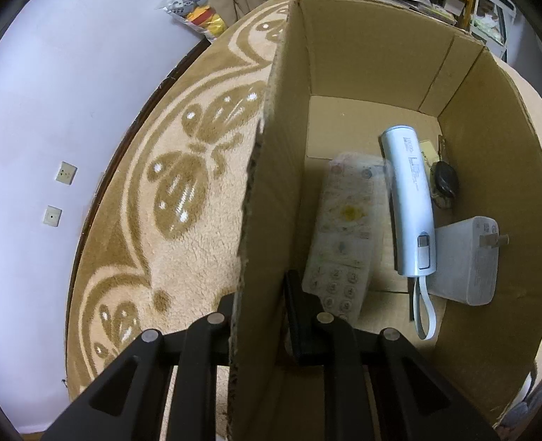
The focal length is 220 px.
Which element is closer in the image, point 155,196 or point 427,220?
point 427,220

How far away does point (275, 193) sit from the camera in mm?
84

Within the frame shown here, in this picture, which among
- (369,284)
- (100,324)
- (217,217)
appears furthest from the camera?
(100,324)

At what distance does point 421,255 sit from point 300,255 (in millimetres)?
86

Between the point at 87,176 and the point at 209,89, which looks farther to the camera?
the point at 87,176

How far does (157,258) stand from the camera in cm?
19.7

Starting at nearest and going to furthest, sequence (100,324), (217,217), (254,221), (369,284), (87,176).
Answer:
(254,221), (369,284), (217,217), (100,324), (87,176)

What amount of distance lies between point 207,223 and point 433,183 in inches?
7.68

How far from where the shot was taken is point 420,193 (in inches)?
4.75

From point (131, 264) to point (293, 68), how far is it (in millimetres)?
245

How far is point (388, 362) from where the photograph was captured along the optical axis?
0.171ft

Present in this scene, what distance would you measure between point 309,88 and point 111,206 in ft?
0.936

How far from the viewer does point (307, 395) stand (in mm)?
130

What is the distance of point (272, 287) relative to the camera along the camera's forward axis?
0.312ft

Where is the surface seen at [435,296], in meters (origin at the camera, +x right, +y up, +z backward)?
(0.128, -0.059, -0.126)

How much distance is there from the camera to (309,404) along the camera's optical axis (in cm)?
12.8

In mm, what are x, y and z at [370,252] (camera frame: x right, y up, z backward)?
(66, -21, -132)

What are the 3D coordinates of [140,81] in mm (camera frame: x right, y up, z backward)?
(-599, 641, -713)

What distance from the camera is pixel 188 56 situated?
0.829 m

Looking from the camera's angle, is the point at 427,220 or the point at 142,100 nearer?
the point at 427,220

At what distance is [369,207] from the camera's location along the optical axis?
0.452ft

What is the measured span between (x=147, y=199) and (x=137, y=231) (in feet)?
0.129

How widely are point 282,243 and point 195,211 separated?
0.115 meters
